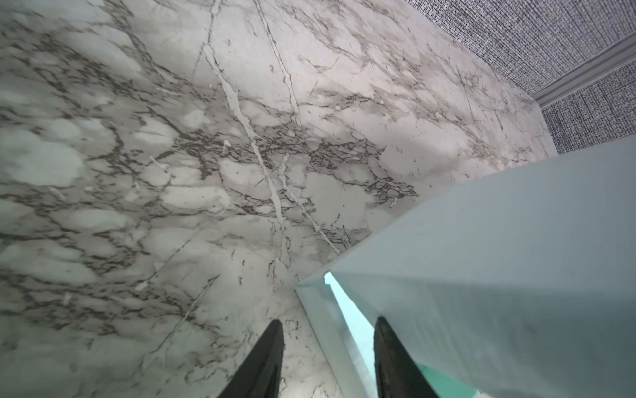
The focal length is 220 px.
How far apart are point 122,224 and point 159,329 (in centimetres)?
5.1

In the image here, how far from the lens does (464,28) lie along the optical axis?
1.457ft

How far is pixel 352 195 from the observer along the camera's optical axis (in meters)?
0.186

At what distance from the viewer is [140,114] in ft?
0.415

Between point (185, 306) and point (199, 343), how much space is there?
0.018 meters

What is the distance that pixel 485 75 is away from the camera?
0.444m

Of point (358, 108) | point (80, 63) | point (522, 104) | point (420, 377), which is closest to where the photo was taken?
point (420, 377)

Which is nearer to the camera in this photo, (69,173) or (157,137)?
(69,173)

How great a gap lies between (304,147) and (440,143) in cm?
19.4

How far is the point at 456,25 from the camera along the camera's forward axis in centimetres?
43.7

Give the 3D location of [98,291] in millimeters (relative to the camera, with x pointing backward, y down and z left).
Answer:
(-99, 36, 102)

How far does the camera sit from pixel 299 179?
0.165 m

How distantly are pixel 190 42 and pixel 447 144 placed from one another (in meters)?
0.286

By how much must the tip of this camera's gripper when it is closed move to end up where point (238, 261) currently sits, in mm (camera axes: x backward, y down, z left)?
(-35, -20, 51)

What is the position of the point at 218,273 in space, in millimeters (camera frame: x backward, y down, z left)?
(-123, 36, 60)

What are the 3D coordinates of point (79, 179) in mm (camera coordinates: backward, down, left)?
(-106, -11, 119)

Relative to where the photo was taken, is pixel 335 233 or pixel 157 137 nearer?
pixel 157 137

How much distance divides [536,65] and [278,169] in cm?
72.5

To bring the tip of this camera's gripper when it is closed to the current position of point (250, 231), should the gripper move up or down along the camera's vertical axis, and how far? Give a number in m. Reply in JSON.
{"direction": "up", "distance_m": 0.035}

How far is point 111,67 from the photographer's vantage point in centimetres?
12.6

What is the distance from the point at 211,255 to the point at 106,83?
106 mm

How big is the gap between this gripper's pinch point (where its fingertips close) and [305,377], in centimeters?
5.7

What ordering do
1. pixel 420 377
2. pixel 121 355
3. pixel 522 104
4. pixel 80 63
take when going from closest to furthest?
1. pixel 420 377
2. pixel 121 355
3. pixel 80 63
4. pixel 522 104

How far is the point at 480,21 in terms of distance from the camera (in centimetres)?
43.7

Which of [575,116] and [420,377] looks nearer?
[420,377]

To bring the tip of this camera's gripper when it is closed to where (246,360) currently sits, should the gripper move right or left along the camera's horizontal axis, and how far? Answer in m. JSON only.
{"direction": "left", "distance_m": 0.025}

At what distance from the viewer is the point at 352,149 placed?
0.202 m
